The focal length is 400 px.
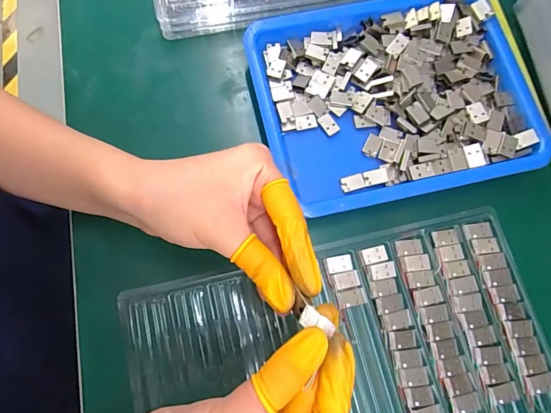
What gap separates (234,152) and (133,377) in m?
0.177

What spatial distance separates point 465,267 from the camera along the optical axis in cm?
30.2

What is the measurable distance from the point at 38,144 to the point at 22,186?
33mm

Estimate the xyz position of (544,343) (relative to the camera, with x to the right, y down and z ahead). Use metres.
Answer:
(0.193, 0.099, 0.292)

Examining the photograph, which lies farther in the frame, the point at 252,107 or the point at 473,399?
the point at 252,107

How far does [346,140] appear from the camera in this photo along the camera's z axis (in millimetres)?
328

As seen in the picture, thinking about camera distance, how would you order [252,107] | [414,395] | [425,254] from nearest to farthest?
[414,395] → [425,254] → [252,107]

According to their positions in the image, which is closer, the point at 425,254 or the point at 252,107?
the point at 425,254

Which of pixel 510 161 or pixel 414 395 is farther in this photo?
pixel 510 161

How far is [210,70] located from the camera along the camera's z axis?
0.349 m

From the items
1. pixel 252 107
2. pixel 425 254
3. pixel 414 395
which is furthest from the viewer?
pixel 252 107

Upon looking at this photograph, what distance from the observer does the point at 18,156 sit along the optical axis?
251 millimetres

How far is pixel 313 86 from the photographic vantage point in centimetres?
33.1

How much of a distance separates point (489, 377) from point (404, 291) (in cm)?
7.9

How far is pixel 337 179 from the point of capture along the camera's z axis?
0.318 metres

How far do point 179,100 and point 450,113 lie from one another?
224 millimetres

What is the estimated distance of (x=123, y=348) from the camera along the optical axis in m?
0.283

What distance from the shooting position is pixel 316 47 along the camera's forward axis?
0.337 meters

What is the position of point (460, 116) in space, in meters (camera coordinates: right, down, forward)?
(0.148, -0.072, 0.323)

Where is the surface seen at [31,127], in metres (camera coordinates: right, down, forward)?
(-0.160, -0.052, 0.256)

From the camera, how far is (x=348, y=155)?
1.062ft

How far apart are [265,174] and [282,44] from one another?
17.4 cm

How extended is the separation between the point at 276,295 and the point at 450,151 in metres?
0.197
